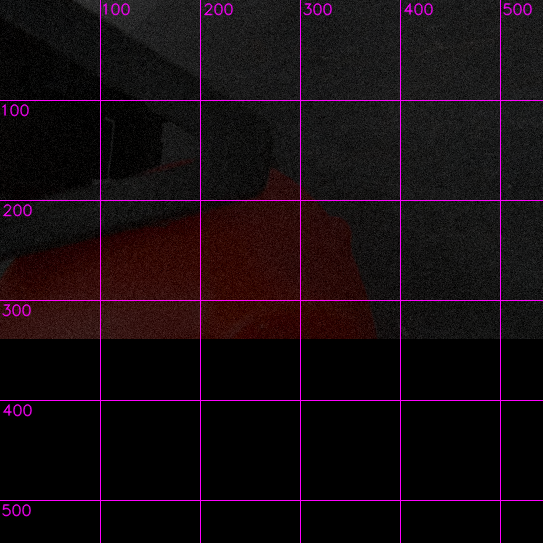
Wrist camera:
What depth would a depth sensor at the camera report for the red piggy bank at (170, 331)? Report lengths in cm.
7.3 centimeters

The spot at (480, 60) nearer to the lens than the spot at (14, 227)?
no

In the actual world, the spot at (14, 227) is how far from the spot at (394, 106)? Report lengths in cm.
20.4 centimeters

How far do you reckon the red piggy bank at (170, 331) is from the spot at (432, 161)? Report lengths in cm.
16.0 centimeters

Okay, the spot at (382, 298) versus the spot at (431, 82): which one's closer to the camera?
the spot at (382, 298)

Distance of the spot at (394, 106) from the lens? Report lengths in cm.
23.4 centimeters

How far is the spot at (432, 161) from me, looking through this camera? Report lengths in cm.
19.9 centimeters

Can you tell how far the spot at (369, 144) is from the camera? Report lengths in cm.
22.3 centimeters

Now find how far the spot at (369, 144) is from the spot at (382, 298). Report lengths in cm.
8.6 centimeters

